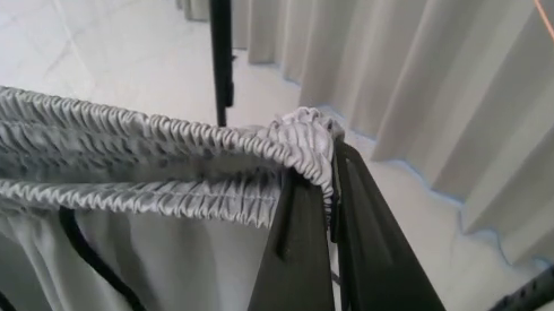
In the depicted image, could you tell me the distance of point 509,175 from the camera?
1058mm

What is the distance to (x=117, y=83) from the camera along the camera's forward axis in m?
1.682

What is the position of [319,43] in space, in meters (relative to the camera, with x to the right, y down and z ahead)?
(0.167, -0.442, 1.445)

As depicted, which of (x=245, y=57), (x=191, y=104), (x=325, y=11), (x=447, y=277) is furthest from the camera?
(x=245, y=57)

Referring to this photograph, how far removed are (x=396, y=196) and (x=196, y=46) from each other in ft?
4.111

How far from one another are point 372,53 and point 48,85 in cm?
138.6

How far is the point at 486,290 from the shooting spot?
113.0 cm

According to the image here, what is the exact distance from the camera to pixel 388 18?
1197 mm

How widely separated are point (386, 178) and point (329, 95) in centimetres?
45.3

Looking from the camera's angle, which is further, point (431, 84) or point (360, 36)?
point (360, 36)

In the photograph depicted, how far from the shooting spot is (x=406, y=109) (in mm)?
1276

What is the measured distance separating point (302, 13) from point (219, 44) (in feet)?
2.585

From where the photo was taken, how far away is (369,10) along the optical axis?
1.273 meters

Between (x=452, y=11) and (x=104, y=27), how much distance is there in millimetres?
1735

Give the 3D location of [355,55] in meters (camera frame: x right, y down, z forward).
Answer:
(0.305, -0.388, 1.418)

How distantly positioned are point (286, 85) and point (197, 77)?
42.2cm

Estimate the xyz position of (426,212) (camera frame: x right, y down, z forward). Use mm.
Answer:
(550, 208, 1318)

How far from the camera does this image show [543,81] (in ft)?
3.053

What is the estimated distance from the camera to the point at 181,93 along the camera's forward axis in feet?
5.445

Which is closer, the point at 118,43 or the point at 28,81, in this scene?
the point at 28,81

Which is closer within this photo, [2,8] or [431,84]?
[431,84]

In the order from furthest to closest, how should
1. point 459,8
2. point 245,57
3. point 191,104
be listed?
1. point 245,57
2. point 191,104
3. point 459,8

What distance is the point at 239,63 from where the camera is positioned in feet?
6.003
